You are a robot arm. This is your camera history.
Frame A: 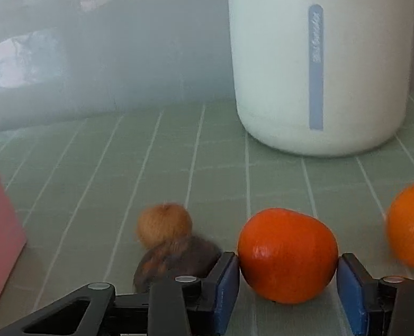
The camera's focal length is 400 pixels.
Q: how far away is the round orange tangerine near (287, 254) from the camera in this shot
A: 129 millimetres.
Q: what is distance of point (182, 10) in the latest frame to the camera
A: 336 millimetres.
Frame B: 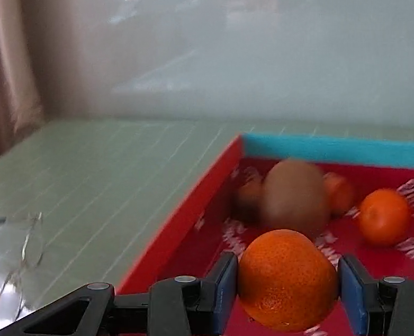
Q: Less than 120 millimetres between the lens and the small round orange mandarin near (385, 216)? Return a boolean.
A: False
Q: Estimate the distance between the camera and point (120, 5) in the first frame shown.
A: 339 millimetres.
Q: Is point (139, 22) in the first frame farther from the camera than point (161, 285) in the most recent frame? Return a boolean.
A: True
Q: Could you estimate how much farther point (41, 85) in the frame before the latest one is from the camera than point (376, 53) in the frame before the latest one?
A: 175 millimetres.
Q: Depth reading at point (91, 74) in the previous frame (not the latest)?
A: 377 millimetres.
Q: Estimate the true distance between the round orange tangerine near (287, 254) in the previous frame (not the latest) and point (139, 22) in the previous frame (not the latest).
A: 285 millimetres.
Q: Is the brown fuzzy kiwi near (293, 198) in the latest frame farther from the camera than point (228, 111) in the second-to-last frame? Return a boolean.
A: False
